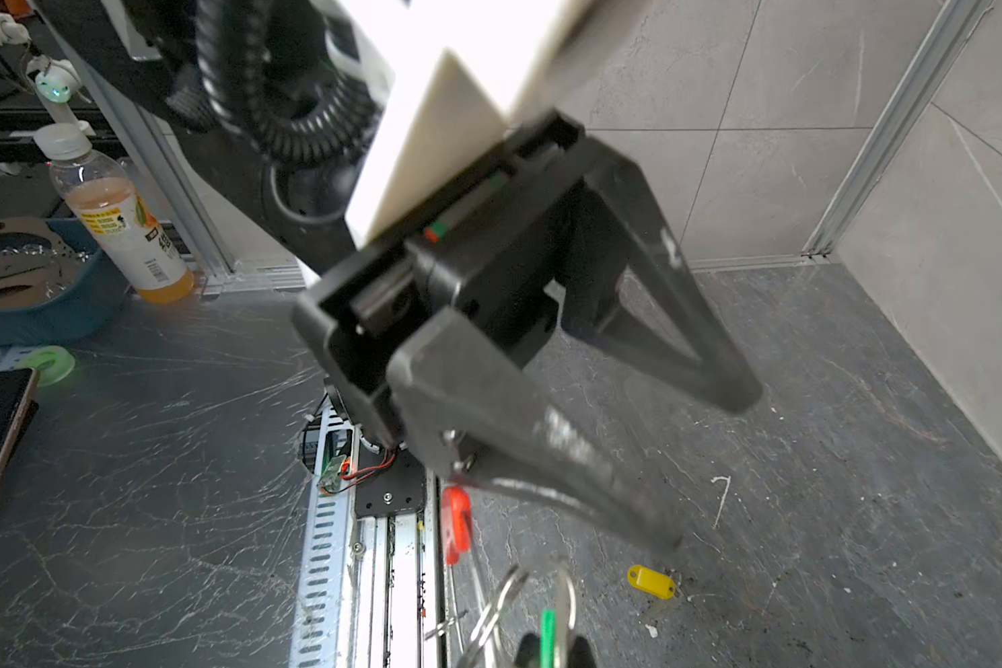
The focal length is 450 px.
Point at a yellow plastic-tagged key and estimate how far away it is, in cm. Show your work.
Location: (651, 580)
Edges: (627, 572), (676, 592)
Span in the image = sqrt((676 - 627)**2 + (592 - 572)**2) = 53 px
Physical span ~ 5.1 cm
Distance from the camera = focal length * physical span / span in the image = 450 * 5.1 / 53 = 43.3 cm
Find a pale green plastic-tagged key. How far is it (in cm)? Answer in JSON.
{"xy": [547, 665], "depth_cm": 7.8}
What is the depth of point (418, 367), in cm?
10.2
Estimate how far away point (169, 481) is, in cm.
48.1
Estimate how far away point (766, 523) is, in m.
0.51
